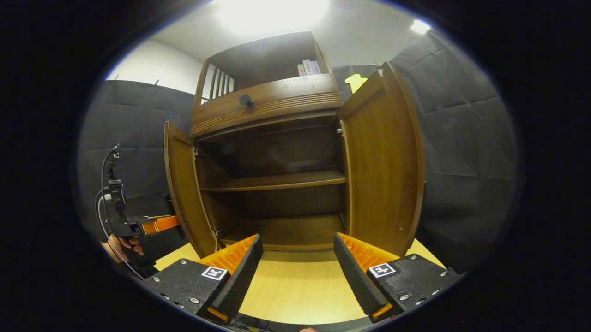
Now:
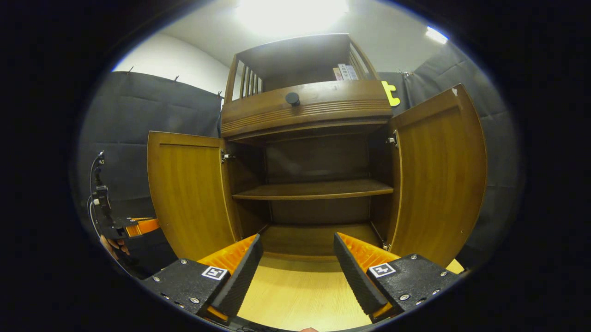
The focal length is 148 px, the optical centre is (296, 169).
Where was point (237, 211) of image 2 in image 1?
[209, 204]
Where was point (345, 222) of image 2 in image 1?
[315, 213]
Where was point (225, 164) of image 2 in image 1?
[196, 161]
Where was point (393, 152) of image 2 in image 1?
[342, 142]
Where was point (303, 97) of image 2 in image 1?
[256, 97]
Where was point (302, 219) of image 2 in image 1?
[275, 210]
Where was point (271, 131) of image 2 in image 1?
[230, 129]
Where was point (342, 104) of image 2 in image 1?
[294, 99]
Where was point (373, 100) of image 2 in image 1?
[324, 93]
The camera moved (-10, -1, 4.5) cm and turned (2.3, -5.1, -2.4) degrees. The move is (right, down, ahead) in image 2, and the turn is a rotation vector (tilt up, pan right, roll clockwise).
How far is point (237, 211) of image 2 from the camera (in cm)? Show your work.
Match in image 1: (209, 204)
Lens distortion: too large to triangulate
Depth by eye: about 50.4 cm
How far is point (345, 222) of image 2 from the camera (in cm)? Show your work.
Match in image 1: (315, 213)
Lens distortion: too large to triangulate
Depth by eye: about 74.8 cm
